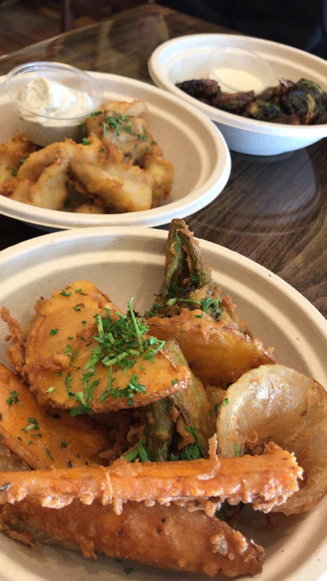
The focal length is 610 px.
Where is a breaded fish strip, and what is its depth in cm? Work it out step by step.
Position in the image: (117, 185)
Edge pixels: (70, 166), (151, 197)
Span in pixels = sqrt((151 - 70)**2 + (197 - 166)**2) = 87 px
Actual span ~ 5.6 cm
Distance from the camera = focal length * actual span / span in pixels = 610 * 5.6 / 87 = 39.3 cm
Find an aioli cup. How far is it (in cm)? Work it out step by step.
Position in the image: (51, 122)
Edge pixels: (6, 76), (83, 119)
Span in pixels = sqrt((83 - 6)**2 + (119 - 76)**2) = 88 px
Actual span ~ 6.4 cm
Distance from the camera = focal length * actual span / span in pixels = 610 * 6.4 / 88 = 44.4 cm
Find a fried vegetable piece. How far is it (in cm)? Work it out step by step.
Position in the image: (96, 355)
Edge pixels: (13, 328), (188, 383)
Span in pixels = sqrt((188 - 13)**2 + (383 - 328)**2) = 183 px
Actual span ~ 8.1 cm
Distance from the camera = focal length * actual span / span in pixels = 610 * 8.1 / 183 = 27.0 cm
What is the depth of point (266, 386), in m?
0.267
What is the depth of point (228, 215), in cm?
43.9
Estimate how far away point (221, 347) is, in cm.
27.8
